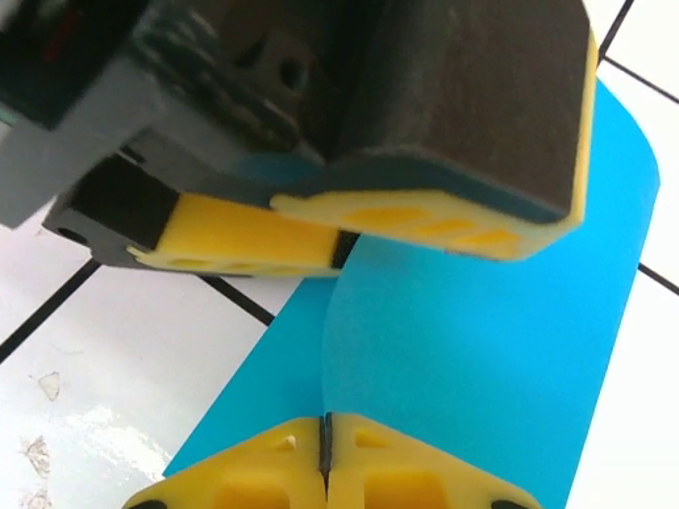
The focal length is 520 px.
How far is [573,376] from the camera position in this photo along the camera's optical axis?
0.531 ft

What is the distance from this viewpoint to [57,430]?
5.09 inches

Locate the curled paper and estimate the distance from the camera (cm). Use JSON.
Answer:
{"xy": [487, 329], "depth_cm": 16.0}

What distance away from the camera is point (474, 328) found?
0.521ft

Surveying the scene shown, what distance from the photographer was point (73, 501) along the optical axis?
12.3 centimetres

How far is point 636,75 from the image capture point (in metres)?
0.25

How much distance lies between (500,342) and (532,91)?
11.1 centimetres

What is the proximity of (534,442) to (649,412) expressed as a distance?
0.05 metres

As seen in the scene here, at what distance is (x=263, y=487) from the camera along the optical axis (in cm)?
7.0

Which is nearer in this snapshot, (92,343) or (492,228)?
(492,228)

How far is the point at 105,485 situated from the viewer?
12.7cm

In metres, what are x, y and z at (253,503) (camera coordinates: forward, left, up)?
(0.071, 0.012, -0.034)

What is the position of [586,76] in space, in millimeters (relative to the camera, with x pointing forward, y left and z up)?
(74, -34, 25)

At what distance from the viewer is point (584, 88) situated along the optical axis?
73 mm

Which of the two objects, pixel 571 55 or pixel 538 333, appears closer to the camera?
pixel 571 55

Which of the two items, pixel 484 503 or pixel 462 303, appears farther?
pixel 462 303

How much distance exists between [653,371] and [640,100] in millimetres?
130

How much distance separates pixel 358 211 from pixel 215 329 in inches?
3.85
